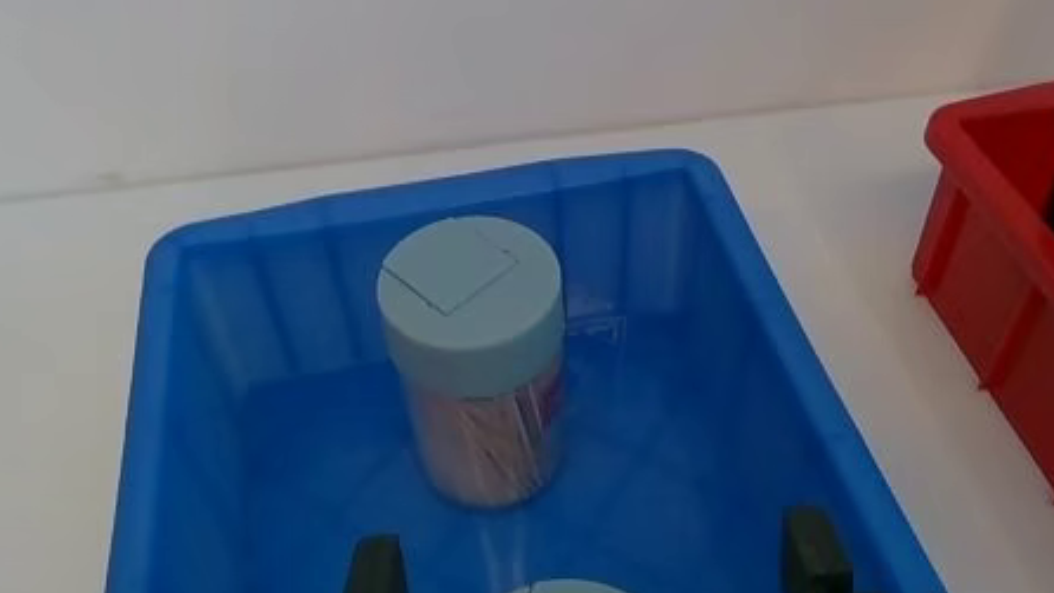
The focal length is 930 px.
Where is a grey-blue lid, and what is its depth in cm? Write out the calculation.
Location: (469, 284)
Opposite edges: (381, 307), (561, 307)
Apparent size = 561 - 381 = 180 px
True size ≈ 4.6 cm
Depth = focal length · true size / apparent size = 930 · 4.6 / 180 = 23.8 cm
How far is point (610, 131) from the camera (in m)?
0.435
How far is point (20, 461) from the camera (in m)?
0.310
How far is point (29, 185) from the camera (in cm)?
39.5
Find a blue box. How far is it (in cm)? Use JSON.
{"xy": [270, 454], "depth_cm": 30.3}
